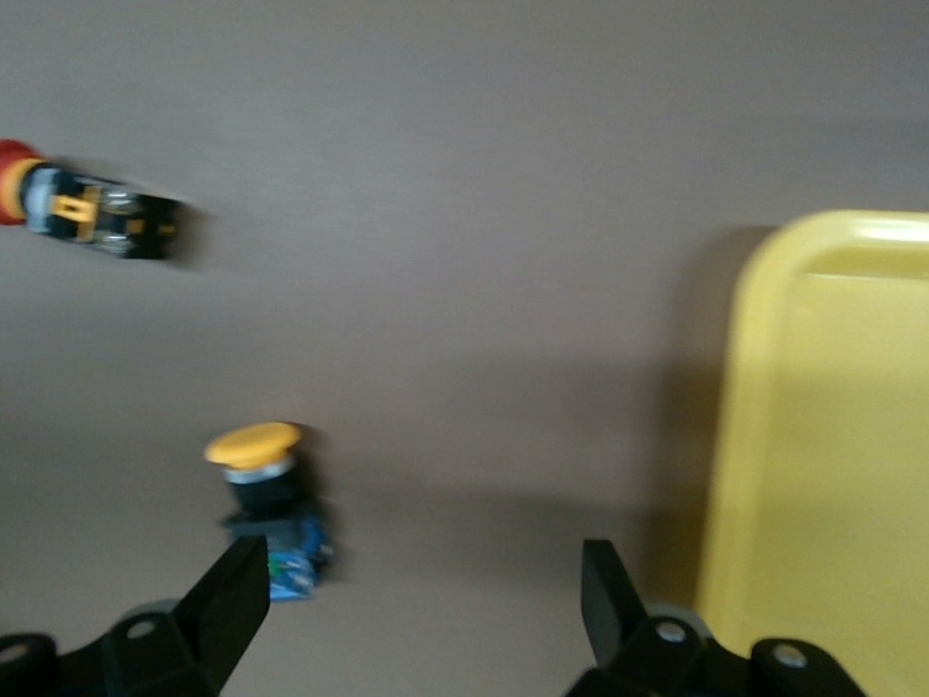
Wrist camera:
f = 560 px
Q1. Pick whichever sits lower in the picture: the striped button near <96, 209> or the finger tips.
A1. the finger tips

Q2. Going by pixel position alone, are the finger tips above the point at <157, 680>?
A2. yes

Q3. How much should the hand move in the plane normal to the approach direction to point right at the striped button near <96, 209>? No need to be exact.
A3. left 6 inches / up 4 inches

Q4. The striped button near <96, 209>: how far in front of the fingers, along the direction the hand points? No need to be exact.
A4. ~3 inches

